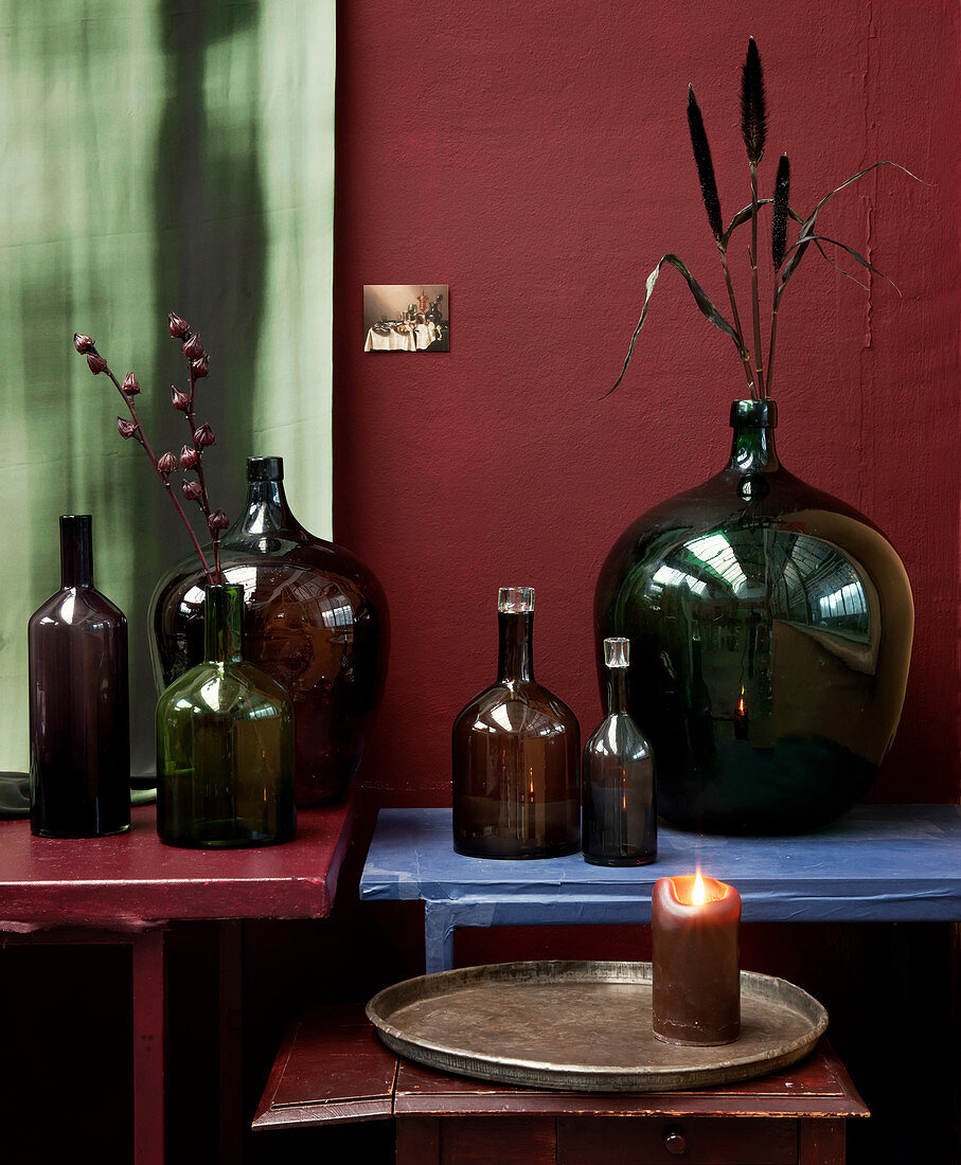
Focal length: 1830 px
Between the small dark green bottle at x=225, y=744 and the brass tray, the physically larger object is the brass tray.
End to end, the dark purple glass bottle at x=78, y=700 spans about 0.41 meters.
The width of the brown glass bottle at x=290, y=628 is 0.32 meters.
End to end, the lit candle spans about 0.19 meters.
